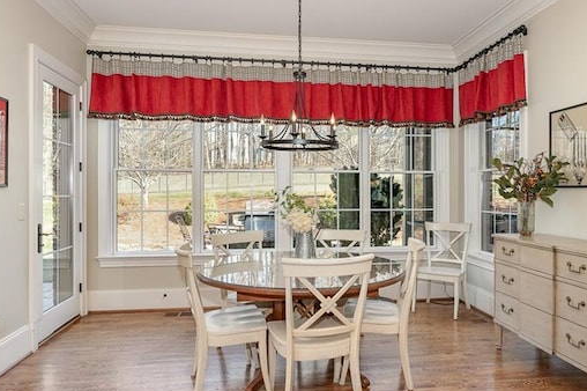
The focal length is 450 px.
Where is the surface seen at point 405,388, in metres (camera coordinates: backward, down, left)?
(-2.82, 1.22, -0.71)

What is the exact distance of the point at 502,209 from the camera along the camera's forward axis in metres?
4.36

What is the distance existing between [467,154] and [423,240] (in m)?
1.10

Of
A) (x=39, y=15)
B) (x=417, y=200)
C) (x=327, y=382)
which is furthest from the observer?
(x=417, y=200)

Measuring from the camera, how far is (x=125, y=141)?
4.82 meters

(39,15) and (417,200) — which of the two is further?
(417,200)

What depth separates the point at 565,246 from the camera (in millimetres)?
2662

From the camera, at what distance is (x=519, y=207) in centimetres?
338

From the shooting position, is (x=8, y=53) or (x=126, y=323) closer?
(x=8, y=53)

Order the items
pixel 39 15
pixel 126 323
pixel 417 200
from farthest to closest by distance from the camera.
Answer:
pixel 417 200
pixel 126 323
pixel 39 15

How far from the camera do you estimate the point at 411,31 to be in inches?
176

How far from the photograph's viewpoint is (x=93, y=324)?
431 cm

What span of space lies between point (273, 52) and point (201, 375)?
335 cm

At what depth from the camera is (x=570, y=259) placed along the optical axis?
8.53ft

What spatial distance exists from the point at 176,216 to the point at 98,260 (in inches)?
34.3

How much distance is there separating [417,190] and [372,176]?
22.6 inches

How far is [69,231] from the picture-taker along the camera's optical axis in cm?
436

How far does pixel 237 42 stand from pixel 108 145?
1707 mm

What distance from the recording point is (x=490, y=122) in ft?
15.1

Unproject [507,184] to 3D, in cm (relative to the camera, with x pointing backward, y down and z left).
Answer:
(-337, -9, -166)

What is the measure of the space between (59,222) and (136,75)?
1605 mm

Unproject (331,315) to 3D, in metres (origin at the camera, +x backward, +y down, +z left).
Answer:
(-2.91, 0.78, -0.25)

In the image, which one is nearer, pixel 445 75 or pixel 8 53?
pixel 8 53
